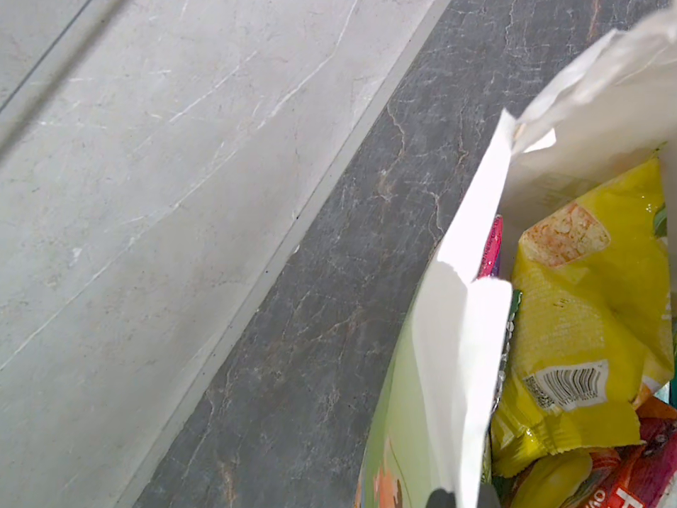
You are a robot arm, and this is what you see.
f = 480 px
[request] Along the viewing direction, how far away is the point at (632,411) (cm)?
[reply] 13.5 cm.
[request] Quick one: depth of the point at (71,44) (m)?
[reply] 0.351 m.
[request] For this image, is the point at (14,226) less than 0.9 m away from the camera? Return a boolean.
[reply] True
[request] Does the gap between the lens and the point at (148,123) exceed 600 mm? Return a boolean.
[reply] False
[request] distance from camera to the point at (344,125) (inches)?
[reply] 20.1 in.
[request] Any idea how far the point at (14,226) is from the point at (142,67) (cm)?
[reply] 12.7 cm.
